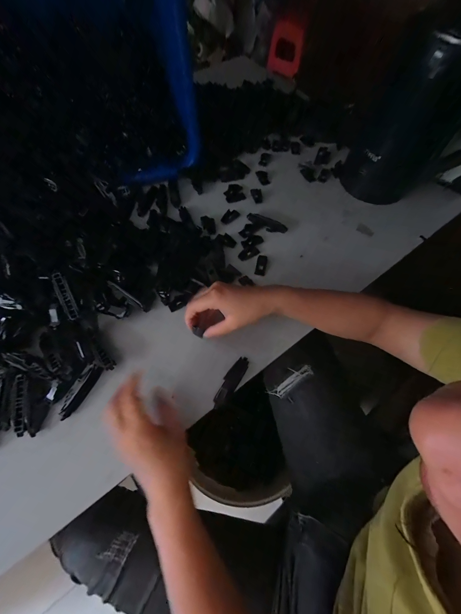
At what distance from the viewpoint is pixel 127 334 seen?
37.6 centimetres

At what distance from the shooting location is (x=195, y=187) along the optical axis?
0.527 m

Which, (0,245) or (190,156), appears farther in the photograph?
(190,156)

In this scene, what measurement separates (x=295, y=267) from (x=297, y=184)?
20.7cm

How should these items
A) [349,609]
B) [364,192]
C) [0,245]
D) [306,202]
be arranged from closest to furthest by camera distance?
[349,609], [0,245], [306,202], [364,192]

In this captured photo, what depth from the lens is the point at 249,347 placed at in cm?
39.4

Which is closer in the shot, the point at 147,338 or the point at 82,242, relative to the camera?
the point at 147,338

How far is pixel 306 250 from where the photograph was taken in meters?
0.464

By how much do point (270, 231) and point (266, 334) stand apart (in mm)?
214

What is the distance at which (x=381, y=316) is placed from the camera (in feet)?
1.133

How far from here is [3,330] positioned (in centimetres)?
36.1

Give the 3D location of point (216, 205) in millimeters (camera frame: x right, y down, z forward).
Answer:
(-28, -210, 509)

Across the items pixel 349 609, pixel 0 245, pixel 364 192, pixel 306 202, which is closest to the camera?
pixel 349 609

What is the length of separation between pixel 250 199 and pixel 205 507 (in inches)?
23.68

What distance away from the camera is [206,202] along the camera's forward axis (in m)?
0.511

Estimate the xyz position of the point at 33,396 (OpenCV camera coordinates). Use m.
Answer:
(-0.272, 0.124, 0.341)

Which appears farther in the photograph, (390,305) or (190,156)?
(190,156)

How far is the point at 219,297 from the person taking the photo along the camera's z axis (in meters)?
0.330

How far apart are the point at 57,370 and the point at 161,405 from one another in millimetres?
173

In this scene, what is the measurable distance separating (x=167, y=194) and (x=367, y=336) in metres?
0.468

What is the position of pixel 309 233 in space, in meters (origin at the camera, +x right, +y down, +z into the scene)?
(0.154, -0.143, 0.481)

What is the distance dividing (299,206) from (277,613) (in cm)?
63.0

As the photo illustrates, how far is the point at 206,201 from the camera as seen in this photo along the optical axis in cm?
51.3
